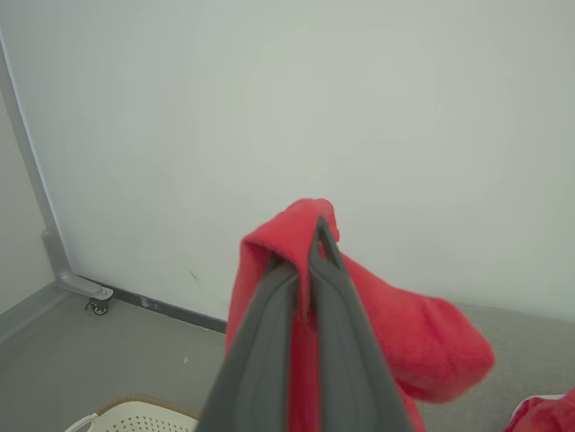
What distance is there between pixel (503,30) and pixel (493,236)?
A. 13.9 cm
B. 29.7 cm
B. 29.7 cm
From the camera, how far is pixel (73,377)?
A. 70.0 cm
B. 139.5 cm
A. 70.0 cm
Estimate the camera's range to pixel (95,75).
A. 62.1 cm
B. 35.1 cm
A. 62.1 cm
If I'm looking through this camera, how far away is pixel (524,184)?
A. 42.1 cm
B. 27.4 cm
A. 42.1 cm
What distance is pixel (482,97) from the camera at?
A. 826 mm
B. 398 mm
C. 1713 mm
B. 398 mm
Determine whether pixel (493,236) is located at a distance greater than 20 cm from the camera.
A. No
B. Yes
B. Yes
